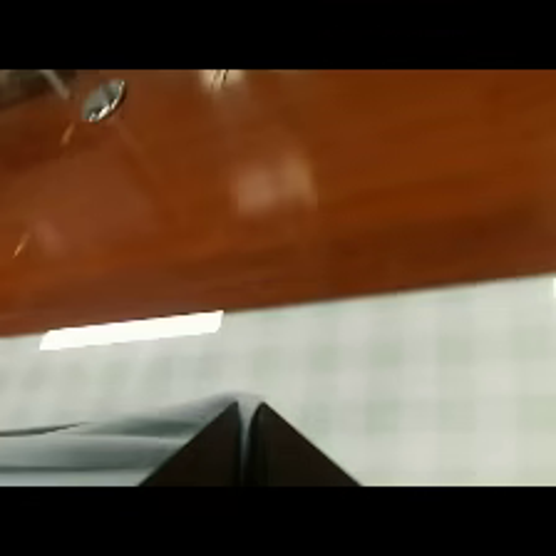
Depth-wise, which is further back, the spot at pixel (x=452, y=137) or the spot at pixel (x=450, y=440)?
The spot at pixel (x=452, y=137)
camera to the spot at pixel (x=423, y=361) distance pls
Approximately 56.1 centimeters
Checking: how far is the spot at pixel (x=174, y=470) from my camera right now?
Approximately 13.8 centimeters
